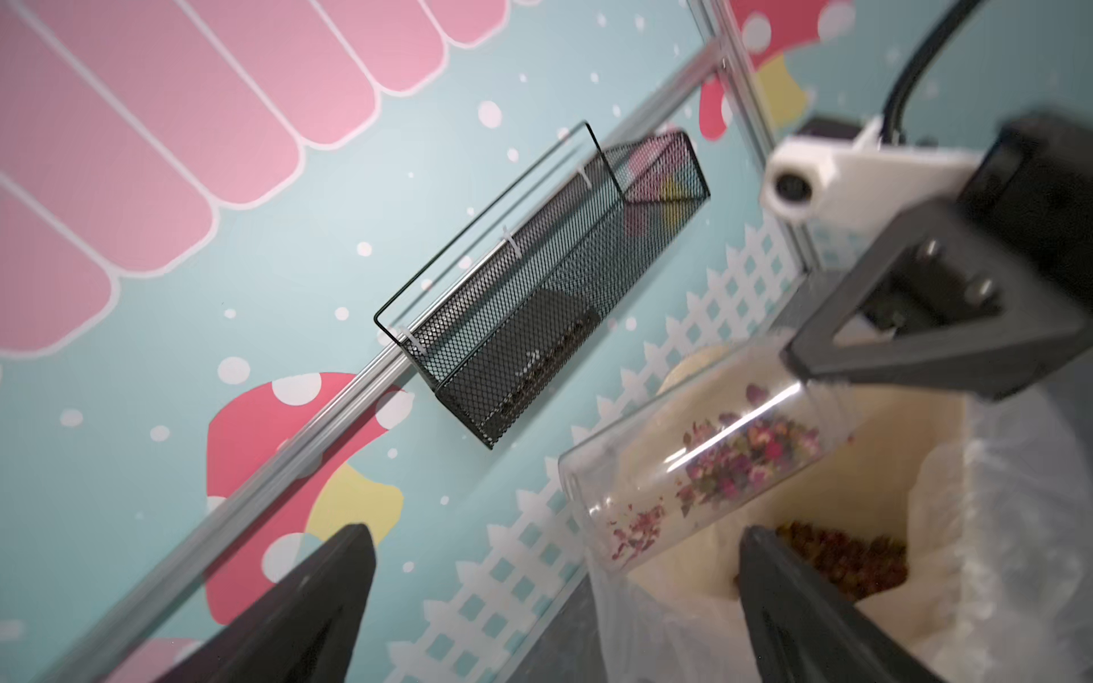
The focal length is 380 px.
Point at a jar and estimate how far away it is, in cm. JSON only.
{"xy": [742, 425], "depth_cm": 15.2}
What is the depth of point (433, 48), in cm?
47.2
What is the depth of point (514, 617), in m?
0.58
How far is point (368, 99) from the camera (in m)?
0.45
